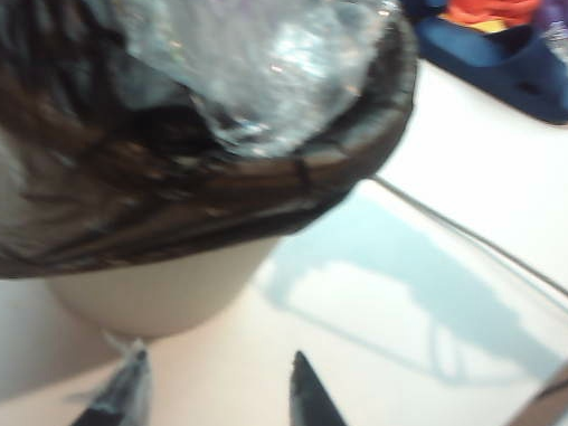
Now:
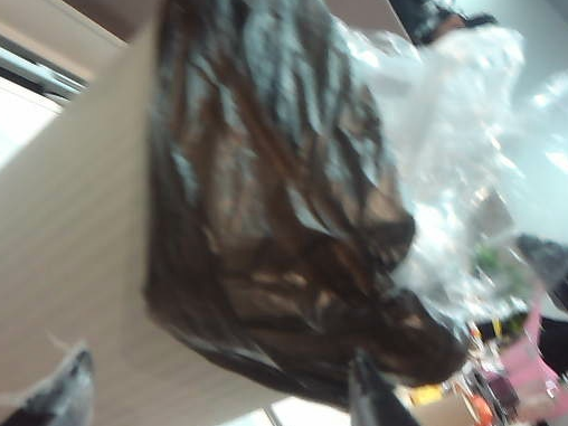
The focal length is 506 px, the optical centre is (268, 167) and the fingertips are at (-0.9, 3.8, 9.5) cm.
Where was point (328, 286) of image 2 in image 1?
[127, 189]
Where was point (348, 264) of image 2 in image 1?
[126, 165]
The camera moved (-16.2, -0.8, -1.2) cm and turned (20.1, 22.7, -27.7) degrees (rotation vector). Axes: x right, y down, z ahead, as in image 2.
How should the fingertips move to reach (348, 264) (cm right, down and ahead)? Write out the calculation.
Match in image 1: (126, 165)
Lens distortion: small
Without the rotation = (126, 165) rotated by (-20.1, -22.7, 27.7) degrees = (-163, 221)
Parallax in x = -163 - 348 = -511 px
Pixels from centre = -163 - 268 = -431 px
Depth = (focal length * move right - pixels from centre * move ahead) / parallax = (506 * (-16.2) - (-431) * (-1.2)) / (-511) = (-8197.2 - 517.2) / (-511) = -8714.4 / (-511) = 17.1 cm
Right of the camera = (x - centre x) * depth / focal length = (348 - 268) * 17.1 / 506 = 2.7 cm
Down from the camera = (y - centre y) * depth / focal length = (264 - 167) * 17.1 / 506 = 3.3 cm
Offset = (right, down, depth) - fingertips = (2.7, 3.3, 17.1) - (-0.9, 3.8, 9.5) = (3.6, -0.5, 7.6) cm
Would closing now pinch that exact spot? no
